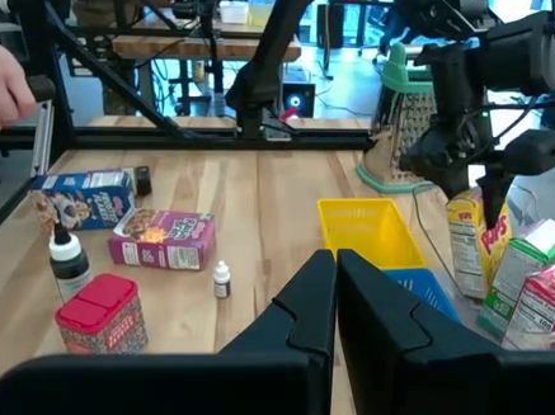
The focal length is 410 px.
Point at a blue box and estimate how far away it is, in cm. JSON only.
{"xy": [86, 197], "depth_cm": 55.8}
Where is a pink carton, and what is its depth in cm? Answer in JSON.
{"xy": [163, 239], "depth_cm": 51.6}
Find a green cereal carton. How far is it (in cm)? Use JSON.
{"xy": [536, 249], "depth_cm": 39.7}
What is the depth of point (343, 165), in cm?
81.6
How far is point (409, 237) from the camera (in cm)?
52.3
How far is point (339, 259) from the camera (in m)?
0.099
